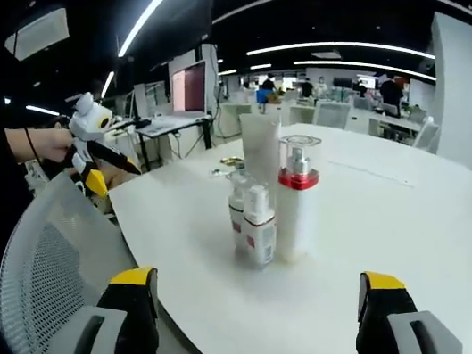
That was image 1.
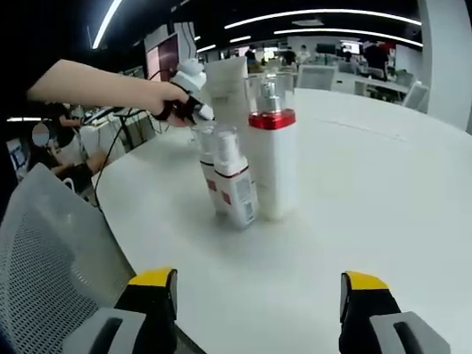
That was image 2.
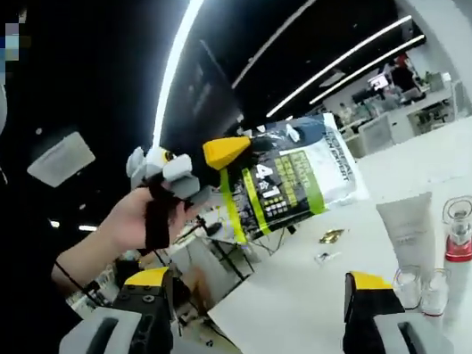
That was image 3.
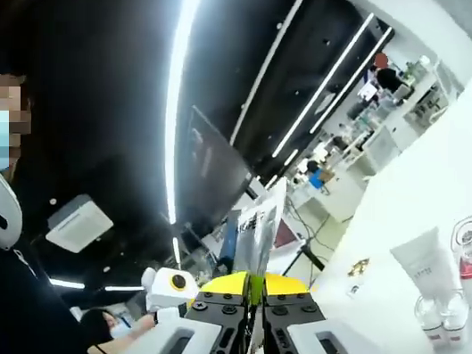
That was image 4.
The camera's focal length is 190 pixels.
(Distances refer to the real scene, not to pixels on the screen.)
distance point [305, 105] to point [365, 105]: 67 in
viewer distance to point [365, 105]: 151 in
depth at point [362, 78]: 152 in
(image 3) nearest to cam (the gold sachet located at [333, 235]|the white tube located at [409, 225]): The white tube
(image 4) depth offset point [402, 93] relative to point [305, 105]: -97 in
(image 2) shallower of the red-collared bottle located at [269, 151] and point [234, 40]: The red-collared bottle located at [269, 151]
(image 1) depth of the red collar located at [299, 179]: 7 in
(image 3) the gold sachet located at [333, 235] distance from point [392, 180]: 13 in
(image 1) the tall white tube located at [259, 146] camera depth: 9 in
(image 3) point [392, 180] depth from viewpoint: 20 in
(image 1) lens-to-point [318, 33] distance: 121 in
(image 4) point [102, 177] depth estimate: 86 in
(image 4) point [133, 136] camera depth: 85 in
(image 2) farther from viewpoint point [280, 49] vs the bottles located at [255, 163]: Point [280, 49]
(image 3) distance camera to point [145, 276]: 3 in
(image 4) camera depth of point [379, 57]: 122 in
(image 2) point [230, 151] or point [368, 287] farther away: Point [230, 151]
